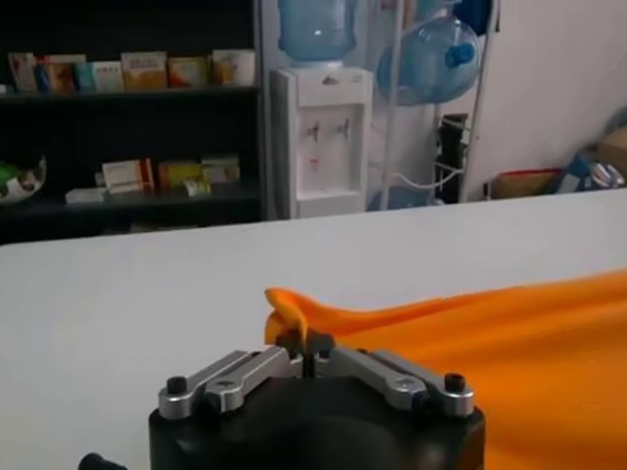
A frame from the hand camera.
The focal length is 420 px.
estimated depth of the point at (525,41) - 1.87 metres.
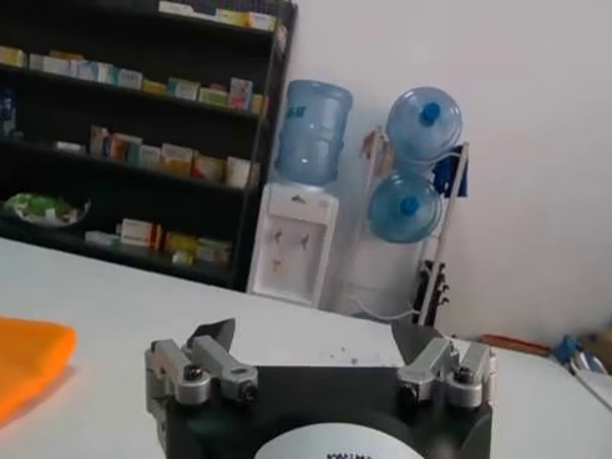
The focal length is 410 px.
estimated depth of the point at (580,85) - 1.76 metres.
